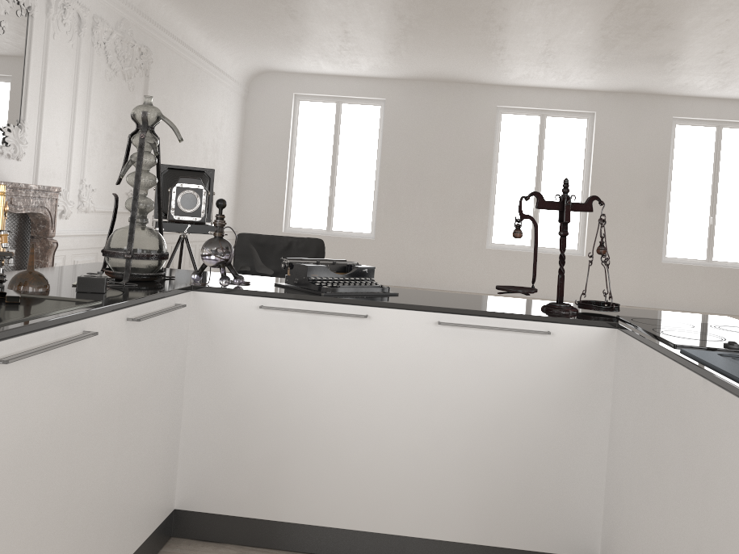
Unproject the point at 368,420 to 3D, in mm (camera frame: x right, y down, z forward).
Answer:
(-2, 486, 2486)

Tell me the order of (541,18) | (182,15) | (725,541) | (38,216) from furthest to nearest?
(182,15)
(541,18)
(38,216)
(725,541)

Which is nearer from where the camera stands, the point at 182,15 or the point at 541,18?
the point at 541,18

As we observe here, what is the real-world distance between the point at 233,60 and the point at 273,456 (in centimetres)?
1044

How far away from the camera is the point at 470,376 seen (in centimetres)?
244

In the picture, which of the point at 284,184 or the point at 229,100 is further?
the point at 284,184

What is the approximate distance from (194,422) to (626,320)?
152cm

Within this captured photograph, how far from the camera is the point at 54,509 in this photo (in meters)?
1.72

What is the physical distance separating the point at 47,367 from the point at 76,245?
637 cm

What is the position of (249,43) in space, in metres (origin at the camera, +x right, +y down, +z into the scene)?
(-1.89, -3.69, 11.04)

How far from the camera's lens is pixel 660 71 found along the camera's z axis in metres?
10.8

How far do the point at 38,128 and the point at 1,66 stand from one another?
76cm

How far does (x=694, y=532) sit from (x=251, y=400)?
4.73ft

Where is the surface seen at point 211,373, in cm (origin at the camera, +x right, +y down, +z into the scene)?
(-55, 33, 253)

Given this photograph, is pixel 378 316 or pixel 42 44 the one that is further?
pixel 42 44

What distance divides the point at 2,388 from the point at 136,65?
7790 millimetres

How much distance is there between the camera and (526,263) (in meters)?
13.0

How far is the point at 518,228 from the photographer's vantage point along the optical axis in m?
2.51

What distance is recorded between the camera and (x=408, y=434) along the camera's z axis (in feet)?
8.13

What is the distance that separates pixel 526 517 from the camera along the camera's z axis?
96.8 inches

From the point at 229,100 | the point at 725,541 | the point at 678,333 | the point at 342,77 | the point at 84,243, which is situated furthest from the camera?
the point at 342,77

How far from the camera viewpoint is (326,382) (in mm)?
2491

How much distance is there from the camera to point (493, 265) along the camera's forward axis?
13.1 meters
